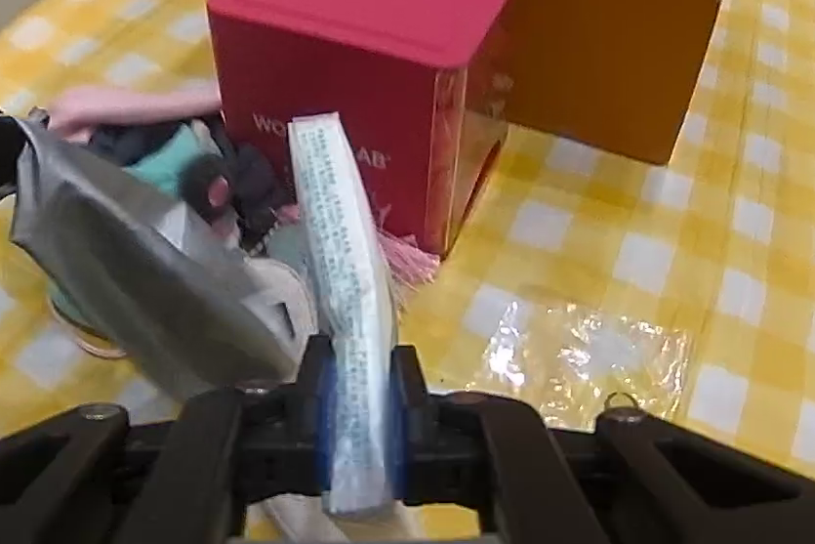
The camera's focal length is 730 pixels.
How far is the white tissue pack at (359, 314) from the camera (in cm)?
13.6
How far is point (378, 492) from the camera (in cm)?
11.8
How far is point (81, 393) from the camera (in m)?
0.297
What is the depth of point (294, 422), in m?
0.098
